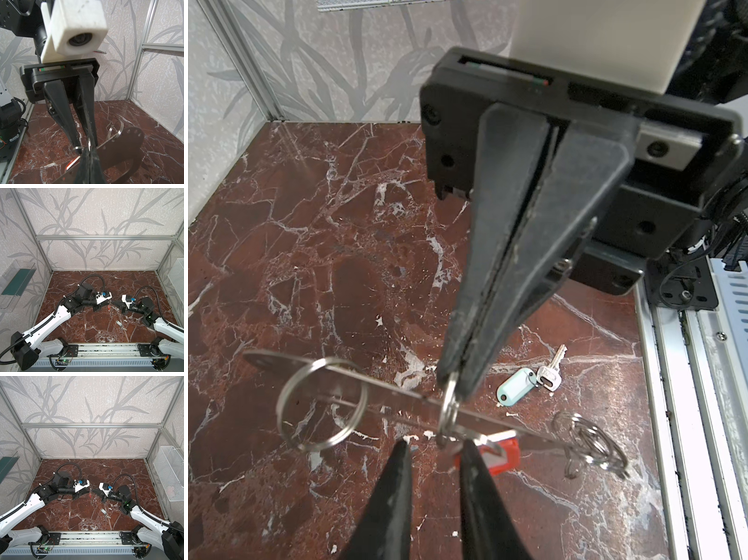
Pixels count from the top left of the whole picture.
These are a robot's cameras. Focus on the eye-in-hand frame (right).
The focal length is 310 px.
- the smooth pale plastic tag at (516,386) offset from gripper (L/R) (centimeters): 9 right
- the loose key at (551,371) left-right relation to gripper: right
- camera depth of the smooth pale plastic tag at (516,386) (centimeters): 34
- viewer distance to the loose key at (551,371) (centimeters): 35
